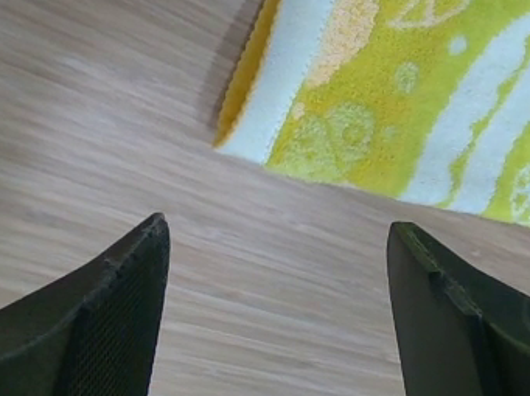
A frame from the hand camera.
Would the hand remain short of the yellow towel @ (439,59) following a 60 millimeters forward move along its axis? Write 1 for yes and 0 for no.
1
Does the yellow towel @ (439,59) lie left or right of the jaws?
Right
